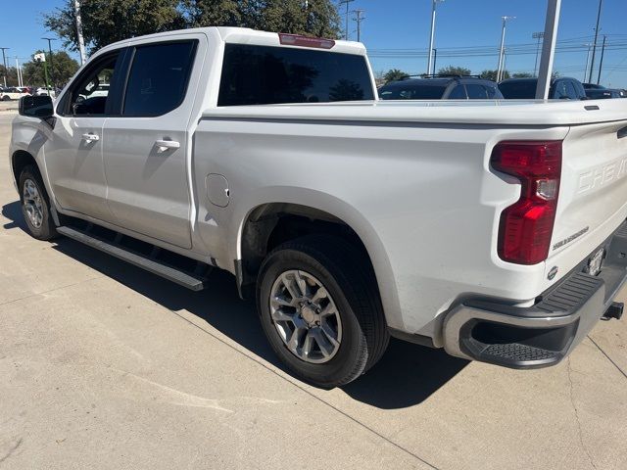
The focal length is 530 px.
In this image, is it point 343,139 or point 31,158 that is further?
point 31,158

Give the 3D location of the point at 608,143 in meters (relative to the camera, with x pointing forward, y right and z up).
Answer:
(2.59, 1.43, 0.44)

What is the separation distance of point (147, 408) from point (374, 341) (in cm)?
132

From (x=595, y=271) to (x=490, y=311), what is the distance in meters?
1.21

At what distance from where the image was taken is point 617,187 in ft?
9.62

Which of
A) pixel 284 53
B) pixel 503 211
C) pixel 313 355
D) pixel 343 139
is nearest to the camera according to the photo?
pixel 503 211

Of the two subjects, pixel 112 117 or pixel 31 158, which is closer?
pixel 112 117

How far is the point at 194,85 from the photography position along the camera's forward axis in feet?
11.6

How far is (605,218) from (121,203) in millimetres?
3386

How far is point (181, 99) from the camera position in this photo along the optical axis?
3.60 meters

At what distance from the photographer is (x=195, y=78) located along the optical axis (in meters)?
3.54

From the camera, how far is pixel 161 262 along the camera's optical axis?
4090 mm

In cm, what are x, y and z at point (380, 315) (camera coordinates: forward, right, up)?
(277, 35, -42)

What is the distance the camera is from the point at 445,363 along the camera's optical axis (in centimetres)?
346

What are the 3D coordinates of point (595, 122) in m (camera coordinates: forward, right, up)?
(2.29, 1.21, 0.48)

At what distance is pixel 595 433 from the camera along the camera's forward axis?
2.74 metres

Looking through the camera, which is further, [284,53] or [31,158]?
[31,158]

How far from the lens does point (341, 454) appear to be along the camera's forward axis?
2.61 metres

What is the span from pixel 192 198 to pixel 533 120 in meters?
2.22

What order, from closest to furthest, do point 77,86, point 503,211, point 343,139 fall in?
1. point 503,211
2. point 343,139
3. point 77,86

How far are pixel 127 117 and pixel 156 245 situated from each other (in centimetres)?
100

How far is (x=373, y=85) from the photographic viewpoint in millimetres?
4984

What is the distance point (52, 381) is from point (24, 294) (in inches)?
64.5
